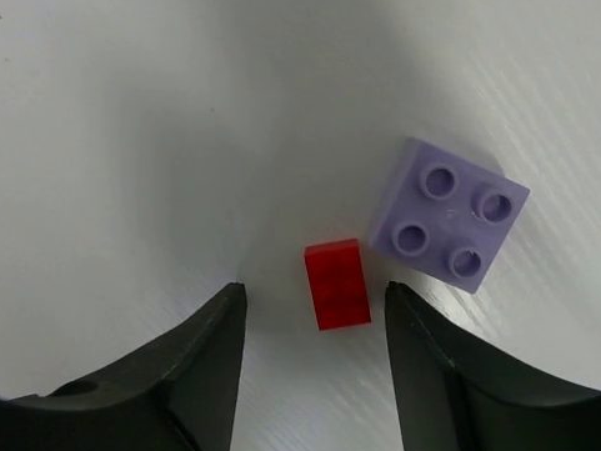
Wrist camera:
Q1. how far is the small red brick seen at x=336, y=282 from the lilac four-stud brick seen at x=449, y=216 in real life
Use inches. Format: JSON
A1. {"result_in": 1.5}

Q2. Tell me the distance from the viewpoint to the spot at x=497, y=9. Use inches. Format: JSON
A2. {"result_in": 5.1}

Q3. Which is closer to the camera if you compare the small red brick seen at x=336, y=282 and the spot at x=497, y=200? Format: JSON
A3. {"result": "spot at x=497, y=200"}

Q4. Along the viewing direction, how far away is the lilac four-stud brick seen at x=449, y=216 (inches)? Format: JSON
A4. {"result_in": 4.9}

